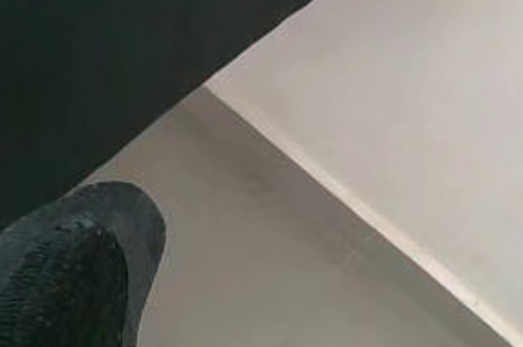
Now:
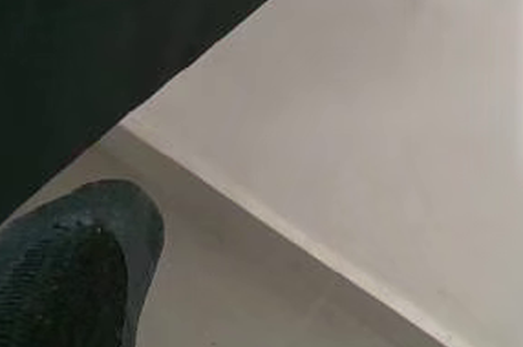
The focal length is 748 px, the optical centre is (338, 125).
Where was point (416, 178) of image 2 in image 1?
[463, 144]
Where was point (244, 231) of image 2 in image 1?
[287, 179]
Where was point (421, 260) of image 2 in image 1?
[457, 224]
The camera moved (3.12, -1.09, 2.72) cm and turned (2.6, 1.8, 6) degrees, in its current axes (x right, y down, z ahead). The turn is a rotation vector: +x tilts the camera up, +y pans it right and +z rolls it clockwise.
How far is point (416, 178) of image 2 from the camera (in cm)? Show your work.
Same point in image 1: (463, 144)
Lens distortion: small
Corrected for the turn = (463, 144) rotated by (-2.6, -1.8, -6) degrees = (442, 166)
Shift in x = 442 - 416 = 26 px
Pixels from centre = 442 - 338 = 104 px
Depth = (focal length * move right - pixels from centre * move ahead) / shift = (748 * 3.12 - 104 * 2.72) / 26 = (2333.76 - 282.88) / 26 = 2050.88 / 26 = 78.9 cm
